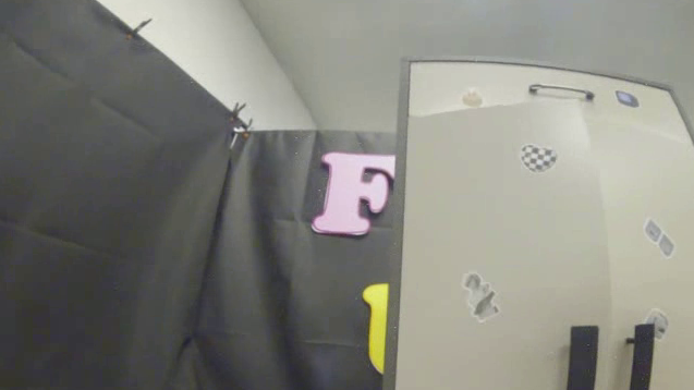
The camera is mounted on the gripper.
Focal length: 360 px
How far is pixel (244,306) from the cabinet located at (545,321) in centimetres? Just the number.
86.8
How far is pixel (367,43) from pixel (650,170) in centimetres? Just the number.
213.6
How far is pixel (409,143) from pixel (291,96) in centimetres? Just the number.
214.4
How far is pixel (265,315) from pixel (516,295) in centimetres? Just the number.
78.5
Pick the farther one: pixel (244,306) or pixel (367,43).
pixel (367,43)
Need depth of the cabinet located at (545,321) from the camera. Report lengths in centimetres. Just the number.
36.2
